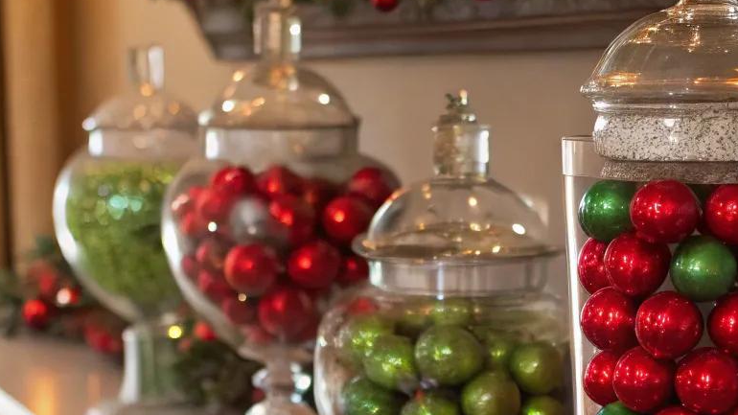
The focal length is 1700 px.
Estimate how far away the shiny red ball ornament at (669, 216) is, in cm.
73.6
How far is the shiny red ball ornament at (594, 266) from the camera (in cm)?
79.2
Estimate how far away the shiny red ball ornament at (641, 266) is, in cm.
75.1
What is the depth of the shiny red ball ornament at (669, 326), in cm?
74.4
